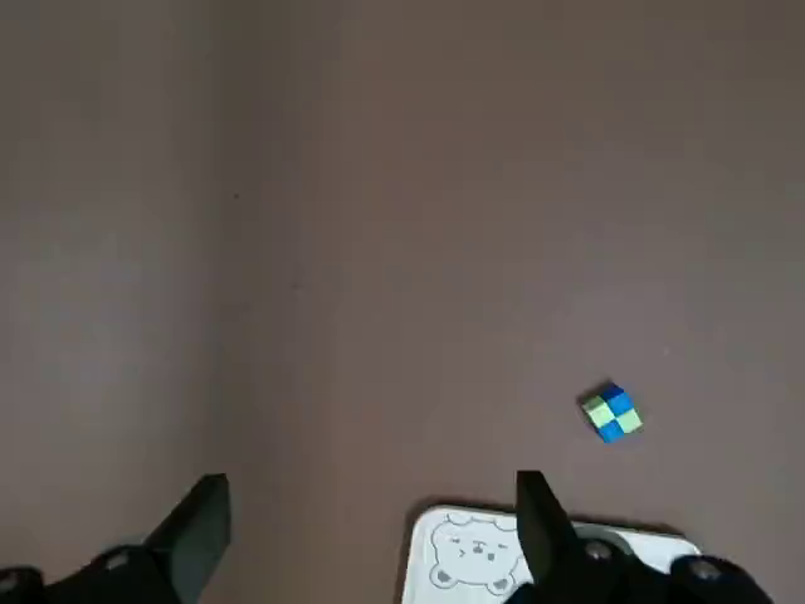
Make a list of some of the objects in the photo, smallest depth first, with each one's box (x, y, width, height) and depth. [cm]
- blue and green cube: [582, 384, 61, 59], 47.2 cm
- white tray: [401, 506, 300, 98], 51.8 cm

